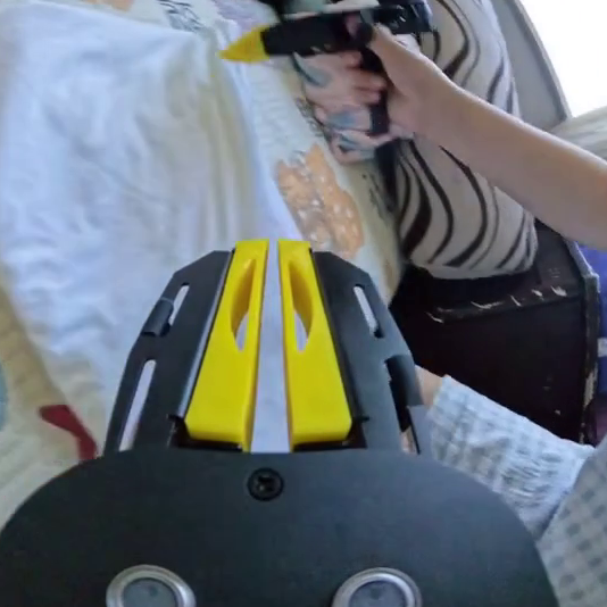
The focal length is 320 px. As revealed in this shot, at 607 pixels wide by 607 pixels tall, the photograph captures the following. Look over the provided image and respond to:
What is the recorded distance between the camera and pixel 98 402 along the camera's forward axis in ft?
0.63

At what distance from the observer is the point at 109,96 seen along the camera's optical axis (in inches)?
8.14

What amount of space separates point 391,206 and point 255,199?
48.3 centimetres

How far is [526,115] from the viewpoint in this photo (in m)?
0.89

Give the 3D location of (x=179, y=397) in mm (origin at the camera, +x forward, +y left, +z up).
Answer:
(70, 28, -23)

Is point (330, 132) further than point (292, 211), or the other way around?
point (330, 132)

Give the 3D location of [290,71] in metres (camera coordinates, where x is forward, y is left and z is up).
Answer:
(0.474, 0.017, 0.414)

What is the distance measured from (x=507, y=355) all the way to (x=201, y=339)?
2.589ft

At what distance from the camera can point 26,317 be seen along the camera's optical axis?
156 millimetres

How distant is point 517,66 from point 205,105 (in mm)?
1220

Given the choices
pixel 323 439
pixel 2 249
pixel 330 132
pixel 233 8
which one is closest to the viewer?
pixel 323 439

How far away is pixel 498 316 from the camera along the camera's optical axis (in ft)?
2.23

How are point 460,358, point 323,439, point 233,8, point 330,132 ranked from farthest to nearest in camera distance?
point 460,358
point 330,132
point 233,8
point 323,439

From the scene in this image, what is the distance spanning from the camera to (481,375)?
0.71 meters

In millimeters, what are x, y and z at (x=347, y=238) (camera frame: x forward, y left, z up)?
(512, -72, 104)

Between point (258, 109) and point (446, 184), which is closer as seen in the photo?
point (258, 109)

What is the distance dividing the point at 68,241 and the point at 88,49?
18.9 centimetres

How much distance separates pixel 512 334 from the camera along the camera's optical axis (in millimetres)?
668

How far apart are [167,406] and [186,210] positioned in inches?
9.21

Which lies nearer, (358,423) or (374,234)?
(358,423)

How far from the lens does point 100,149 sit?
20.2 centimetres

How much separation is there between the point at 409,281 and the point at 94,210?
70.7 centimetres

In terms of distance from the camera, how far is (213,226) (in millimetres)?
285
